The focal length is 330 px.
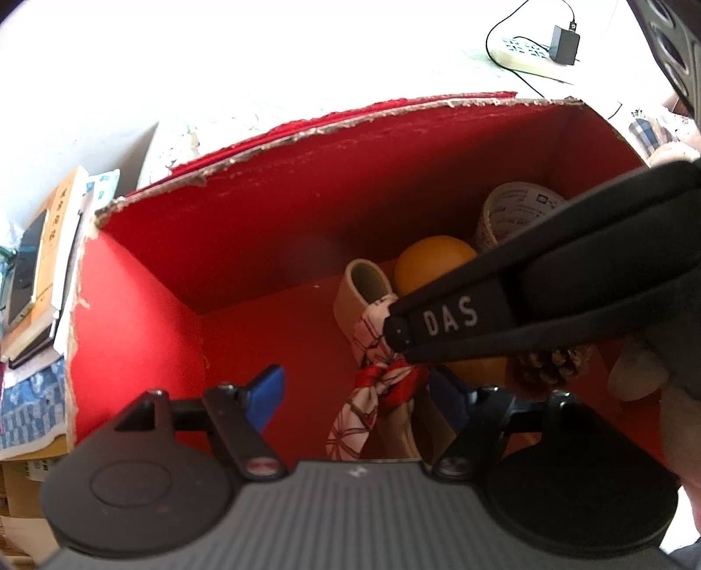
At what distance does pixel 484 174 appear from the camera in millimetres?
187

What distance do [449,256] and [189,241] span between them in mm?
146

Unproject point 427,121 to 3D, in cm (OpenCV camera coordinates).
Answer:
(3.2, -8.2, 14.1)

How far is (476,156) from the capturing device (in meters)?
0.170

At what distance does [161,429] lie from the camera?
0.226ft

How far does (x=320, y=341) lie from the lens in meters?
0.219

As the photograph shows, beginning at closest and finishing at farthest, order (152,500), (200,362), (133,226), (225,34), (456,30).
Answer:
(152,500), (133,226), (200,362), (225,34), (456,30)

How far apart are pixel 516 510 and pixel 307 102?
441 millimetres

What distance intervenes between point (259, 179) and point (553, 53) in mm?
539

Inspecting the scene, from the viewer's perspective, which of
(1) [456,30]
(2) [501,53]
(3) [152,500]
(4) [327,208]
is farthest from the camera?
(1) [456,30]

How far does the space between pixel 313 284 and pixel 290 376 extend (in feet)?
0.226

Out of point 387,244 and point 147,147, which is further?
point 147,147

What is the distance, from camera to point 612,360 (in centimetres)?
18.1

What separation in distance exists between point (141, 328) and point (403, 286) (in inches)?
5.93

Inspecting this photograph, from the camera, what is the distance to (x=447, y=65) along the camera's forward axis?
1.333 feet

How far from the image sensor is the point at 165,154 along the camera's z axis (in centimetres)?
35.0

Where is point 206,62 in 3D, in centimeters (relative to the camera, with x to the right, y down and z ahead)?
(-24.0, -35.2, 37.0)

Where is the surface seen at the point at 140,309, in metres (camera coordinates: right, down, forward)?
(-0.122, 0.011, 0.151)

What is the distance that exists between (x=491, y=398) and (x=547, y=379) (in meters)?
0.103

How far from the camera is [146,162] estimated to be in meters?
0.351

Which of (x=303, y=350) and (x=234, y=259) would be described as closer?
(x=234, y=259)

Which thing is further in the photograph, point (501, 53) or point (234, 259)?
point (501, 53)

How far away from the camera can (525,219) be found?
225 mm
